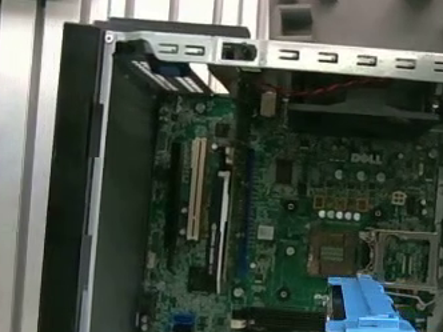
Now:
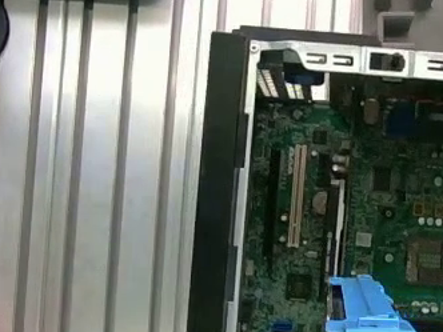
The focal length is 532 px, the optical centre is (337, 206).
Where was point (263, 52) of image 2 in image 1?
[118, 43]
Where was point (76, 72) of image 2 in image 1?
out of view
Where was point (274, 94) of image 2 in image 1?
[172, 87]
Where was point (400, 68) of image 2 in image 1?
[253, 58]
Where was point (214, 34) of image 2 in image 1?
[67, 25]
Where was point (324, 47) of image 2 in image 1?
[177, 37]
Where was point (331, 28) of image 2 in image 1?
[238, 22]
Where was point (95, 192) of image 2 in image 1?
[3, 186]
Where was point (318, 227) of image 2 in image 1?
hidden
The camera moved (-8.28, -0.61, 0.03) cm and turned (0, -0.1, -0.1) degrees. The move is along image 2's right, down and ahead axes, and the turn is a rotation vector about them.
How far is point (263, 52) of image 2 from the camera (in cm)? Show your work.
Same point in image 1: (118, 43)
Lens distortion: small
Corrected for the turn = (118, 43) rotated by (0, 0.1, 0.1) degrees = (119, 43)
Parallax in x = 119 − 263 = -144 px
Pixels from centre = 119 − 337 = -218 px
Depth = (focal length × move right − pixels from centre × move ahead) ÷ parallax = (532 × (-8.28) − (-218) × 0.03) ÷ (-144) = (-4404.96 − (-6.54)) ÷ (-144) = -4398.42 ÷ (-144) = 30.5 cm
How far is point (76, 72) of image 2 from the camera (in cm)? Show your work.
Same point in image 1: out of view, so can't triangulate
Depth by eye ≈ 47.0 cm
